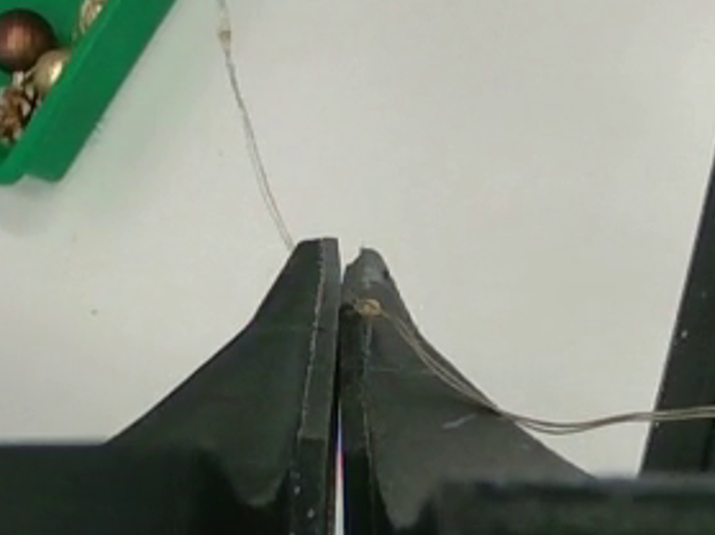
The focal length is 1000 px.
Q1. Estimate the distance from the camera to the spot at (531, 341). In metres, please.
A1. around 0.547 m

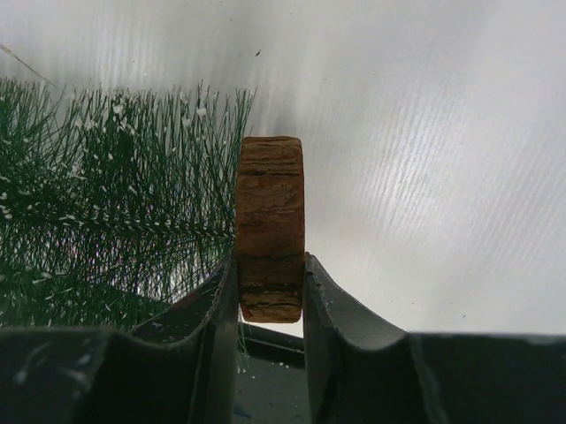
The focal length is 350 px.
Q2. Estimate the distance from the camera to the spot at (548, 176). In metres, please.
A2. around 0.211 m

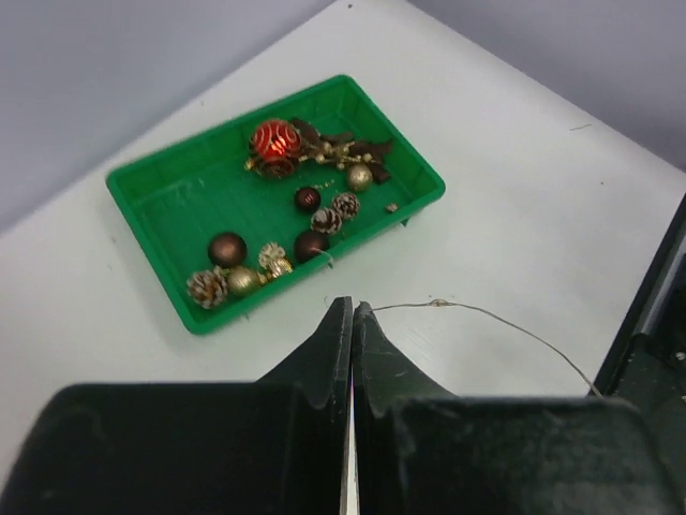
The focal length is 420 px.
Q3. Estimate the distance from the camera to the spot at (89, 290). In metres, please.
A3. around 0.512 m

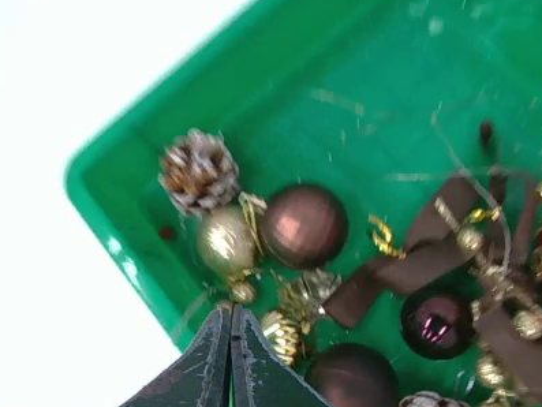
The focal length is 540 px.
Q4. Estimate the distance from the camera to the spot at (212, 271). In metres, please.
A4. around 0.305 m

